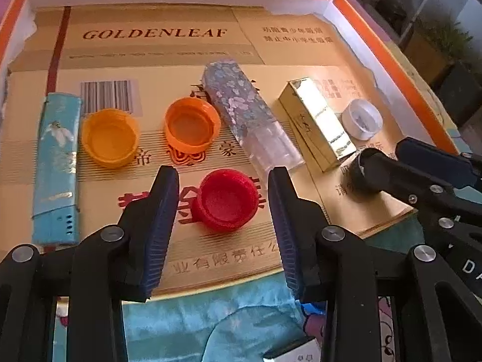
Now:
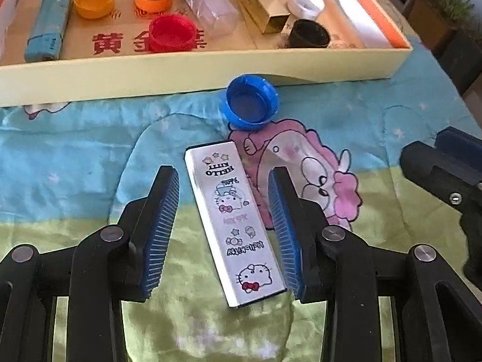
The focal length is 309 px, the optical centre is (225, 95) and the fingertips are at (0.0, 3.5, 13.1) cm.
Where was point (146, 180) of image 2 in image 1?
out of view
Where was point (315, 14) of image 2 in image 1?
[374, 134]
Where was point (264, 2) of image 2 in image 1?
[325, 131]
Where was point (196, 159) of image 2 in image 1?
out of view
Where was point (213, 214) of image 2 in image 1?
out of view
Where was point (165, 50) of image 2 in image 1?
[222, 228]
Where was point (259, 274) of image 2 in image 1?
out of view
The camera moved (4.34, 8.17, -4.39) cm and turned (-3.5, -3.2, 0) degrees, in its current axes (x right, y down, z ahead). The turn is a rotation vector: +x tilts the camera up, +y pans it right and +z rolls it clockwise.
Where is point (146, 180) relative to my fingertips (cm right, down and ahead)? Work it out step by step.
Match in image 1: out of view, so can't triangulate
Depth ≈ 14.2 cm
Right of the camera ≈ -3.8 cm
Down from the camera ≈ 4.1 cm
From the fingertips = (right, down, depth) - fingertips = (-3.8, 4.1, 14.2) - (0.0, 3.5, 13.1) = (-3.8, 0.6, 1.1) cm
Between the fingers? maybe
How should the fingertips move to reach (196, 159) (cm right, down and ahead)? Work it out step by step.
Match in image 1: out of view, so can't triangulate
Depth ≈ 14.2 cm
Right of the camera = (x - centre x) * depth / focal length = (196 - 225) * 14.2 / 309 = -1.3 cm
Down from the camera = (y - centre y) * depth / focal length = (159 - 95) * 14.2 / 309 = 2.9 cm
From the fingertips = (right, down, depth) - fingertips = (-1.3, 2.9, 14.2) - (0.0, 3.5, 13.1) = (-1.3, -0.6, 1.1) cm
Between the fingers? maybe
